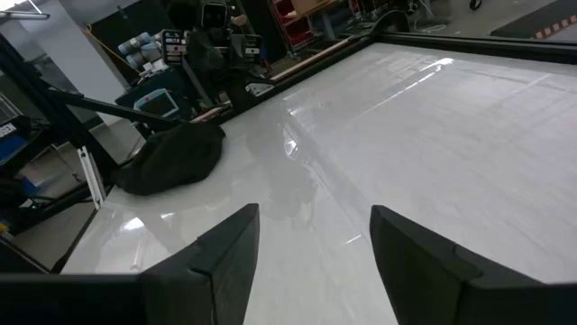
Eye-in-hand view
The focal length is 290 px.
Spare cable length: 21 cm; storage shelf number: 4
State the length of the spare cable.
21 cm

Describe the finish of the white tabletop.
smooth and glossy, with reflections

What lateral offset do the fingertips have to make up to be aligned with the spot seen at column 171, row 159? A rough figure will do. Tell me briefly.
Estimate: 21 cm to the left.

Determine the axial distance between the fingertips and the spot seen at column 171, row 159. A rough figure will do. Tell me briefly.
Close to 36 cm.

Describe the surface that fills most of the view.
It is a large, shiny white tabletop with a dark frame along its edge.

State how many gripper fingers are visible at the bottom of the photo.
There are two gripper fingers visible.

